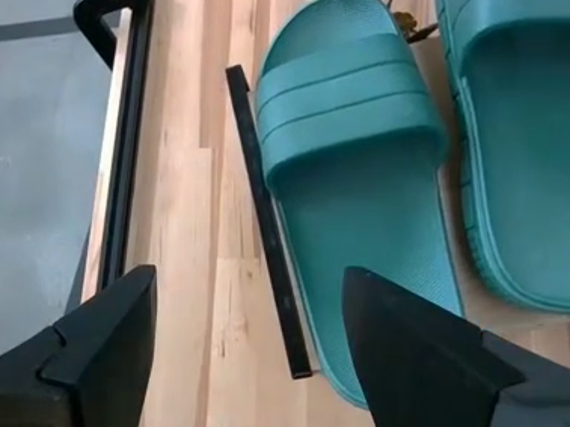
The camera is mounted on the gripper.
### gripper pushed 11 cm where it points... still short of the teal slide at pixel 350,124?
yep

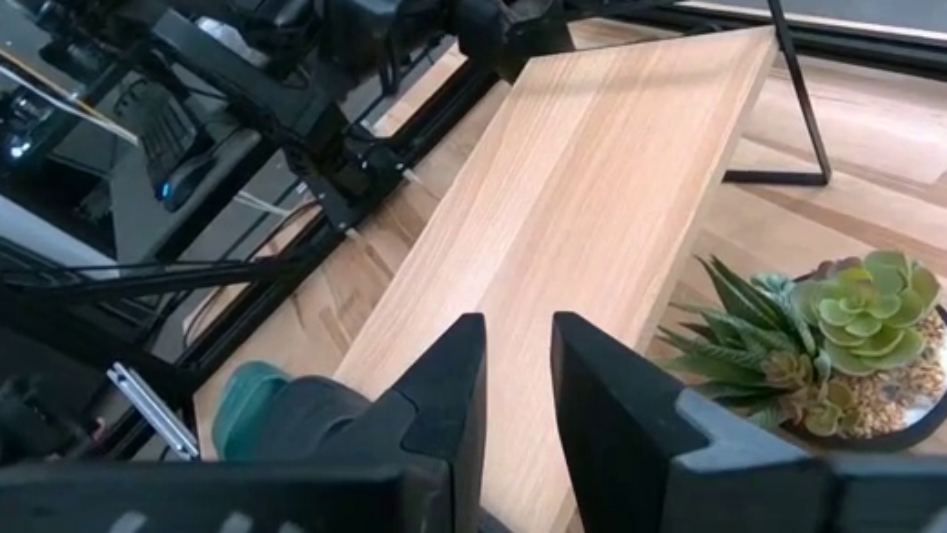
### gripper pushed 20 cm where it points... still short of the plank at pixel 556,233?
yep

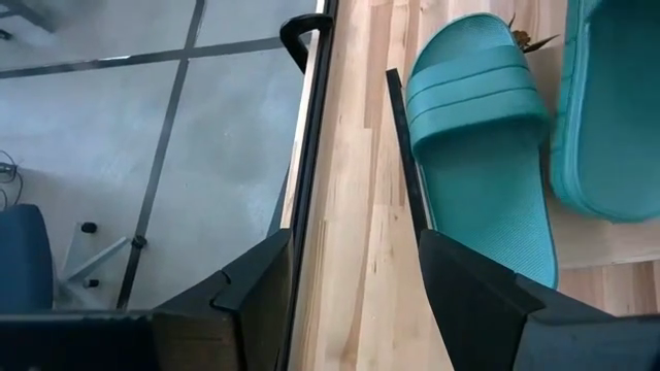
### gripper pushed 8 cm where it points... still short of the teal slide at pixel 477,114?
yep

